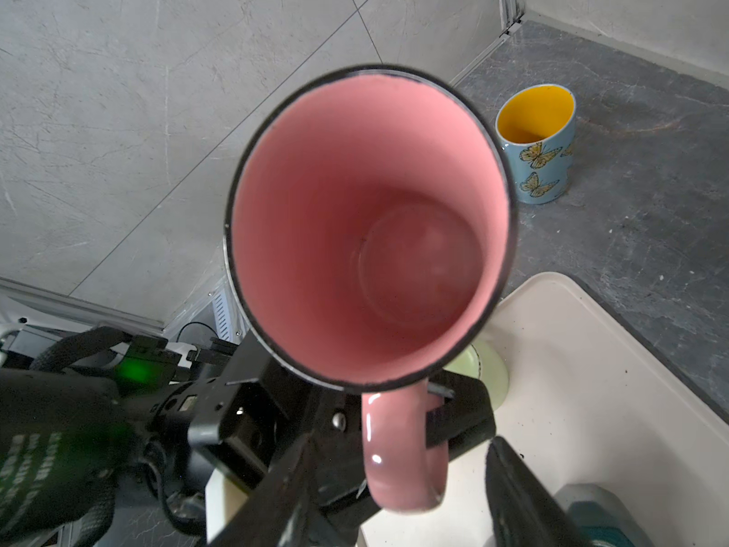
Operator: which way to nudge the arm for the blue mug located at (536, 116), left or right
Robot: right
Operator: which way to nudge the arm for the beige tray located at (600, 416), left or right
Robot: right
Operator: Forward gap along the tool axis between gripper tips and the beige tray (centimeters)? Leave out the unit.
Robot: 15.5
Operator: How far ahead of the fingertips is the blue mug, measured along the gripper's pointing direction (centimeters)? Leave out the unit.
Robot: 36.7
